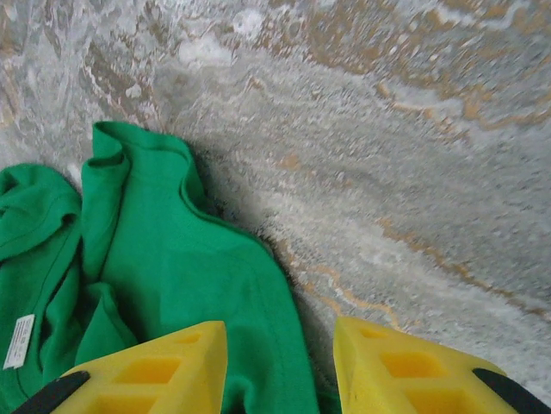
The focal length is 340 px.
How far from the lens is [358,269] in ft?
0.420

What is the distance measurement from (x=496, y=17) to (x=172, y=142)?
14.5 centimetres

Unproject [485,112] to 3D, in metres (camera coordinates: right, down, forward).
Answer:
(0.062, -0.028, 0.099)

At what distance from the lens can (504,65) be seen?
3.75 inches

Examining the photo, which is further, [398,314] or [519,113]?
[398,314]

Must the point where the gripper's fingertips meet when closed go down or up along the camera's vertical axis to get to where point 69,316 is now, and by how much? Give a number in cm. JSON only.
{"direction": "down", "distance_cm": 3.4}

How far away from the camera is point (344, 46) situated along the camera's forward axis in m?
0.123

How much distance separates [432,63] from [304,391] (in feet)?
0.433

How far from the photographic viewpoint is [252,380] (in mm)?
150

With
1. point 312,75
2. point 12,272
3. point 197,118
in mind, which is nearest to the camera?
point 312,75

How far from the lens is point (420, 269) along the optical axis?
0.376ft

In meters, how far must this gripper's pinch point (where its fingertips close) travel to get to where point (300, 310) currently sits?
0.054

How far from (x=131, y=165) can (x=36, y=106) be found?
16.0 cm

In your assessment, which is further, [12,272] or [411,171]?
[12,272]

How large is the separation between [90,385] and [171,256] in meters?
0.120

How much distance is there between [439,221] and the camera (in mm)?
109

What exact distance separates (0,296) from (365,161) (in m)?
0.252

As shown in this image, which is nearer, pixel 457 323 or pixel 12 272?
pixel 457 323

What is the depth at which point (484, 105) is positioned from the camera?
99 mm

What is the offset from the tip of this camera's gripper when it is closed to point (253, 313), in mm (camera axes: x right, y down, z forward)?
(-12, 13, 59)

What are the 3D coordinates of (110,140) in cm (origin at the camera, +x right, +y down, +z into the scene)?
(-10.0, -4.0, 20.1)

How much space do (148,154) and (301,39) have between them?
0.356 feet

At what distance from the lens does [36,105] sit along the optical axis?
289mm

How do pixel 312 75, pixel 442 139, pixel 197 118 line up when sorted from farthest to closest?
pixel 197 118
pixel 312 75
pixel 442 139

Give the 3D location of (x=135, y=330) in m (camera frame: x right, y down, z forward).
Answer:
(-0.087, 0.076, 0.206)

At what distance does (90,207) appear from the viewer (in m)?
0.211

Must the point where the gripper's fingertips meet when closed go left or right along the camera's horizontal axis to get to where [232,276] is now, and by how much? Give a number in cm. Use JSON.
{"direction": "left", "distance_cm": 2.2}
